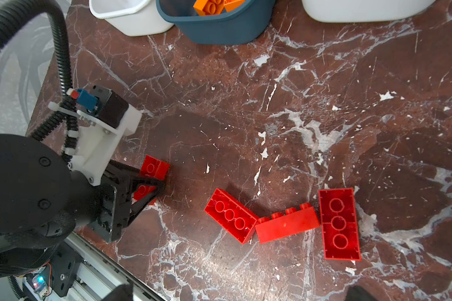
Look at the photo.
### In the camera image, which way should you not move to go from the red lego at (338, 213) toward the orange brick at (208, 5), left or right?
Right

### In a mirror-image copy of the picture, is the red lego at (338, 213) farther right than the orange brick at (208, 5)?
No

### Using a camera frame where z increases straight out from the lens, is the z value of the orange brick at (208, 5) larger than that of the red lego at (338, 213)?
Yes

